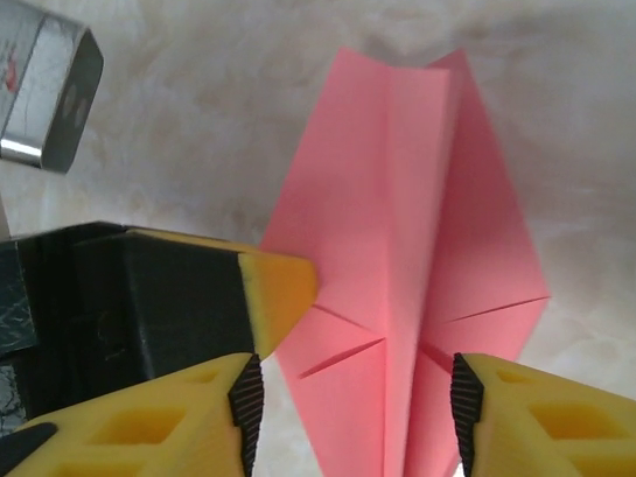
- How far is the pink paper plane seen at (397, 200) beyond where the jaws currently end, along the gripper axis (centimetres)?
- Approximately 9.0cm
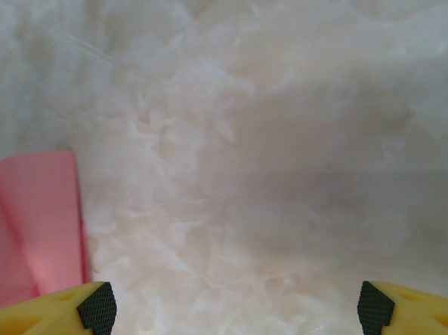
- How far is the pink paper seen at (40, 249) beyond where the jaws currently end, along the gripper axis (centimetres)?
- Approximately 13.0cm
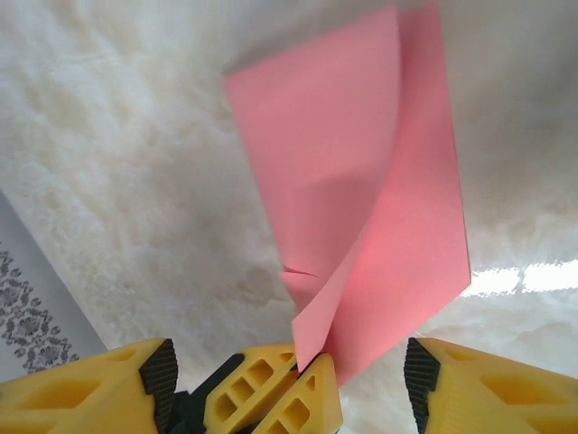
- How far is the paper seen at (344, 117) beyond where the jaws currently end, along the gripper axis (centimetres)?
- Approximately 7.2cm
